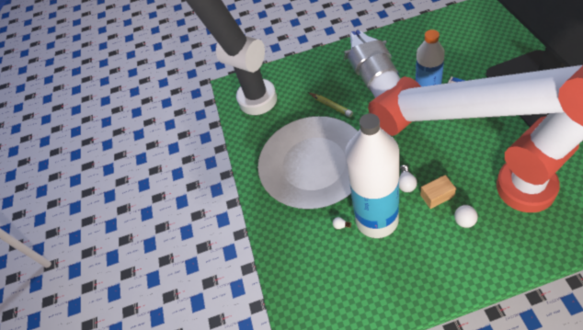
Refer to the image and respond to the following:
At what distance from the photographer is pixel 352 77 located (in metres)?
1.182

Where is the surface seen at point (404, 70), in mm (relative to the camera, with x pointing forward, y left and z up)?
(1165, -284, 240)

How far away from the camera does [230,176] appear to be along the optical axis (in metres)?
2.172

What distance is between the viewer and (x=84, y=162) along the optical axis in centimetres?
238.4

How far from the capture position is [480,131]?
1.019 metres

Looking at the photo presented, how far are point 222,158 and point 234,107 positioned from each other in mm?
1065

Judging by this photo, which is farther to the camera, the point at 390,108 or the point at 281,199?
the point at 281,199

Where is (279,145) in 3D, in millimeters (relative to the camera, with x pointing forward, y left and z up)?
(1086, 28, 45)

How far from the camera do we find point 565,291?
1615mm

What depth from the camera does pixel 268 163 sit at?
1.061 meters

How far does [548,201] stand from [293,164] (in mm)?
527

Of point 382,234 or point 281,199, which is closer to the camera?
point 382,234

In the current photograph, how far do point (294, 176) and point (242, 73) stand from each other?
0.865 ft

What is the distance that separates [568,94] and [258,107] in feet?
2.275

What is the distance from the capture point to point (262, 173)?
3.427ft

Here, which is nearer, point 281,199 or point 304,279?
point 304,279

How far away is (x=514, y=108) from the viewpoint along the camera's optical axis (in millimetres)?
724
